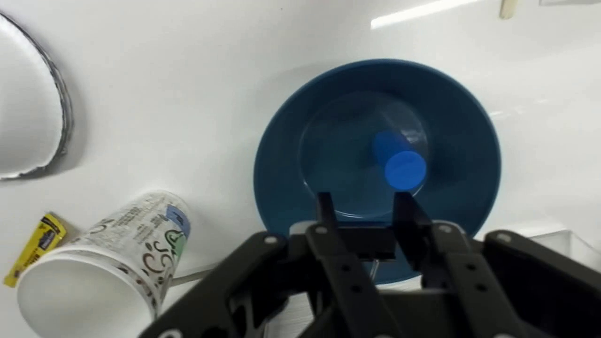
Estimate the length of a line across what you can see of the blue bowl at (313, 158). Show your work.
Actual size ≈ 16.4 cm
Edge pixels: (258, 147), (498, 147)
Size in pixels = 498 - 258 = 240 px
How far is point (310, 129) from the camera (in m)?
0.294
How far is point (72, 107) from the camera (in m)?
0.295
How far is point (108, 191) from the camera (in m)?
0.326
